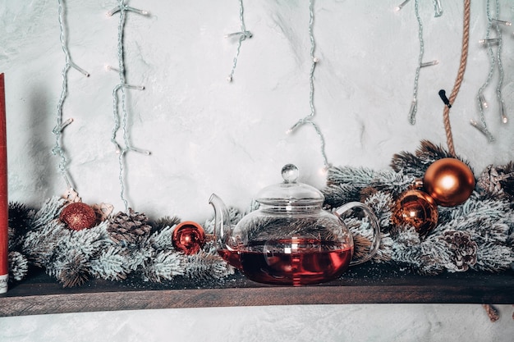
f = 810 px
The width of the pine cone at pixel (129, 227) is 2 inches.
Side to side, the width of the glass teapot at pixel (290, 234) is about 8 inches.
Side to side, the width of the red christmas ball ornament at pixel (415, 212) is about 2 inches.
The true length of the teapot lid at pixel (290, 191), not its pixel size, is 3 inches.
The distance from the camera to the teapot lid at pixel (290, 191) is 38 inches.
The pine cone at pixel (129, 227) has a depth from the camera of 39 inches.
